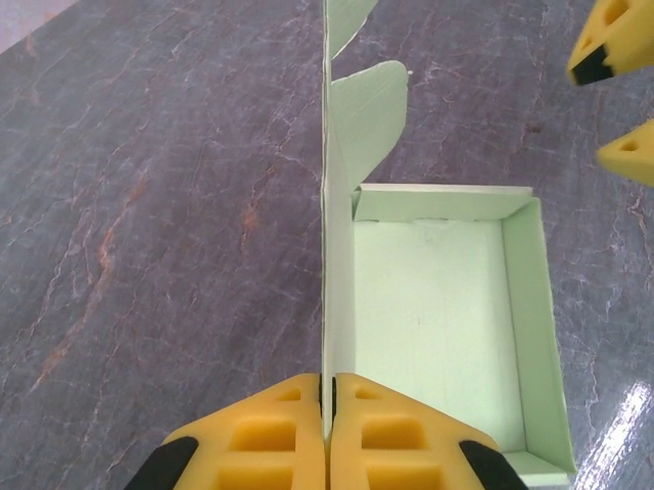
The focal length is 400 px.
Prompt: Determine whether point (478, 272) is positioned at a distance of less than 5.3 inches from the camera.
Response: no

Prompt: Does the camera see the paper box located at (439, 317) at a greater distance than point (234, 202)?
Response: no

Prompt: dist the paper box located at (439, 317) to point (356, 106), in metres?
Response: about 0.146 metres

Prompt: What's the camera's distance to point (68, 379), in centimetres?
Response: about 26.6 centimetres

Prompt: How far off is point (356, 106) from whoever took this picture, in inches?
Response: about 6.2 inches

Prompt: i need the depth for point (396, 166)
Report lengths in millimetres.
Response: about 315 millimetres

